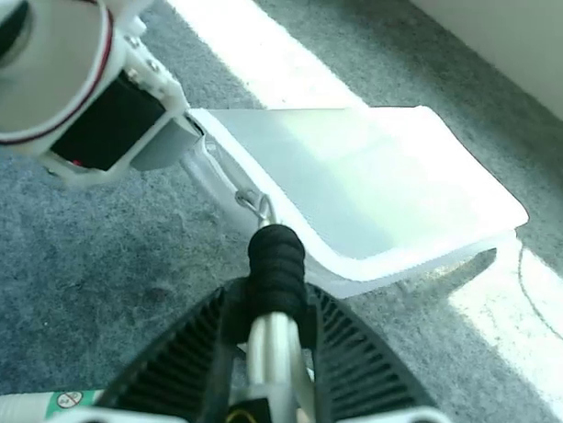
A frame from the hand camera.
The pen at column 275, row 260 and pixel column 204, row 343: distance, in cm? Answer in a sentence.
In the real scene, the pen at column 275, row 260 and pixel column 204, row 343 are separated by 3.3 centimeters, point to point.
Compute the norm of the vector from pixel column 540, row 385 to pixel column 456, row 305. Report lengths in cm. Answer in a sentence.
Taking depth into account, pixel column 540, row 385 and pixel column 456, row 305 are 6.6 centimeters apart.
Is it the case that the pen at column 275, row 260 lies farther from the camera than pixel column 168, row 371? (yes/no)
Yes
Would you say pixel column 534, row 414 lies more than 40 centimeters from where the camera is? (yes/no)
No
Camera-to-pixel column 456, row 305 range, in cm? Answer in a sentence.
Pixel column 456, row 305 appears at a camera distance of 26.3 centimeters.
I'm trying to tell which is farther from the camera, pixel column 540, row 385 or pixel column 248, row 89. Answer in a sentence.
Ranking pixel column 540, row 385 and pixel column 248, row 89 by depth, the farther comes out as pixel column 248, row 89.
Tell me the distance between the camera and pixel column 160, row 359. Report lengths in cm. Answer in a sentence.
Judging by eye, pixel column 160, row 359 is 9.0 centimeters from the camera.
